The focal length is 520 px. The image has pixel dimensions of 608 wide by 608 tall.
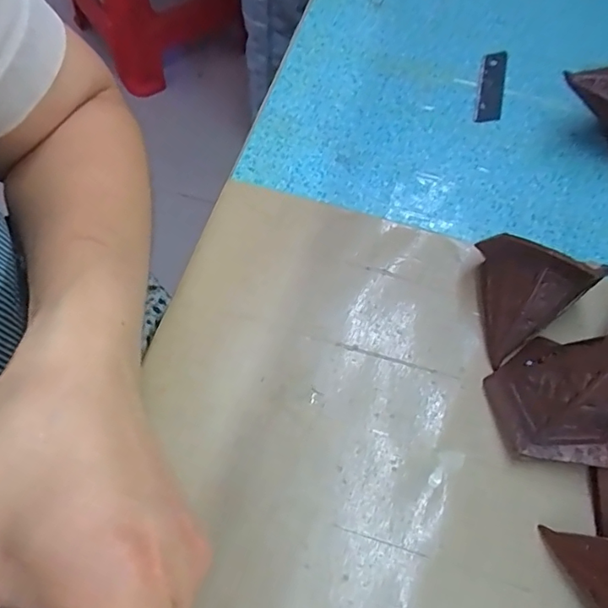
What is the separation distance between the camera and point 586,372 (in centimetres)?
23.6

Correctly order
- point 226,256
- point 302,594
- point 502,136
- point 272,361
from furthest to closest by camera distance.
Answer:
point 502,136
point 226,256
point 272,361
point 302,594

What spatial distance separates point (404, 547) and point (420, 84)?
0.30 metres

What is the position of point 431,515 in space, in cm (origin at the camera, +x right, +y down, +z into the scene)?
(6.1, 10.1, 25.2)

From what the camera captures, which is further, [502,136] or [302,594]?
[502,136]

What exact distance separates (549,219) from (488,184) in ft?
0.14

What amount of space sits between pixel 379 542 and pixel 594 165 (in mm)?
274

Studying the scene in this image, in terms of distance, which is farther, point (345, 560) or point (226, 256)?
point (226, 256)

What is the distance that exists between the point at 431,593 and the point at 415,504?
3.7cm

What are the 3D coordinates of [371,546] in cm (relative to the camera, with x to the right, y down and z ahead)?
(3.1, 11.3, 24.6)

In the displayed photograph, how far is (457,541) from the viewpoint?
247mm

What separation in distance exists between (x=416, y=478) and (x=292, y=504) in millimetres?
62

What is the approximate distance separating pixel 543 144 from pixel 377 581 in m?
0.29

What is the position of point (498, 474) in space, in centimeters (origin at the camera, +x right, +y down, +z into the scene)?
(9.5, 8.3, 25.9)

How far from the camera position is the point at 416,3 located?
1.379ft

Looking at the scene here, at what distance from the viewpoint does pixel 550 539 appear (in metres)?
0.24

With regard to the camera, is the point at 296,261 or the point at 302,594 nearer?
the point at 302,594

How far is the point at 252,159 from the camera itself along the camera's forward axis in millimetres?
340

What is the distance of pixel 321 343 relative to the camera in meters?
0.28

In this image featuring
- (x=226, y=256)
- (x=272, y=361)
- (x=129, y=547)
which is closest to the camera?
(x=129, y=547)

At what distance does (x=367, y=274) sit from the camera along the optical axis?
302 millimetres

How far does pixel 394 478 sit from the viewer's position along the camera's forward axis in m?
0.26

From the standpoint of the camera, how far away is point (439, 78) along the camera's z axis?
14.61 inches
